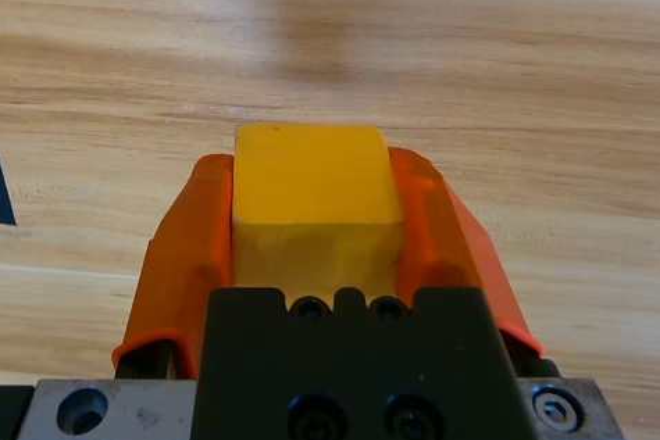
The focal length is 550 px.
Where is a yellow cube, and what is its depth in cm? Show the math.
Location: (317, 211)
Edge pixels: (232, 213), (400, 213)
Span in the image = 400 − 232 = 168 px
Real span ≈ 3.8 cm
Distance = focal length × real span ÷ span in the image = 550 × 3.8 ÷ 168 = 12.4 cm
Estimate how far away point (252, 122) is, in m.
0.22
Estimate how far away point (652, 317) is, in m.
0.27
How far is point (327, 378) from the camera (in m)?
0.07
